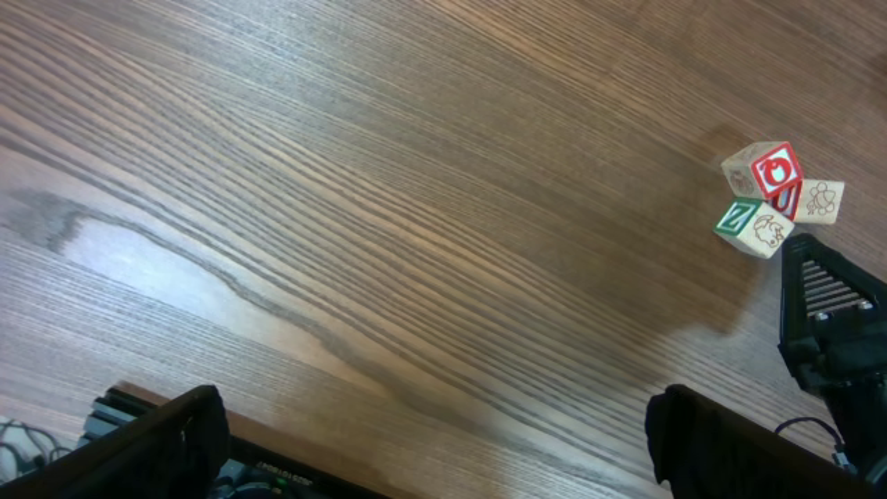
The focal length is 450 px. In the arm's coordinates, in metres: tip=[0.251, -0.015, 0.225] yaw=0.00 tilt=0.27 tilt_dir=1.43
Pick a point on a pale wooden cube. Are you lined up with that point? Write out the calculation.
Pale wooden cube: pixel (753, 228)
Where the gripper would land: (431, 235)
Offset right in the image: about 0.222 m
Offset up in the image: about 0.012 m
Image right, in the arm's axes = (cos(yaw), sin(yaw)) = (cos(0.00), sin(0.00)) = (1.000, 0.000)
Image up, in the arm's axes = (-sin(yaw), cos(yaw)) = (0.000, 1.000)
Move = offset right * image right + offset up * image up = 0.222 * (1.000, 0.000) + 0.012 * (0.000, 1.000) = (0.222, 0.012) m
Target = tip + move = (0.251, -0.015) + (0.222, 0.012) = (0.473, -0.003) m
Length of the move = sqrt(0.222^2 + 0.012^2) = 0.222 m
Lined up (within 0.02 m)? 0.222 >= 0.02, so no
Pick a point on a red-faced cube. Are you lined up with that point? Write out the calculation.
Red-faced cube: pixel (762, 171)
Where the gripper would land: (431, 235)
Offset right in the image: about 0.223 m
Offset up in the image: about 0.050 m
Image right, in the arm's axes = (cos(yaw), sin(yaw)) = (cos(0.00), sin(0.00)) = (1.000, 0.000)
Image up, in the arm's axes = (-sin(yaw), cos(yaw)) = (0.000, 1.000)
Move = offset right * image right + offset up * image up = 0.223 * (1.000, 0.000) + 0.050 * (0.000, 1.000) = (0.223, 0.050) m
Target = tip + move = (0.251, -0.015) + (0.223, 0.050) = (0.474, 0.035) m
Length of the move = sqrt(0.223^2 + 0.050^2) = 0.229 m
Lined up (within 0.02 m)? 0.229 >= 0.02, so no
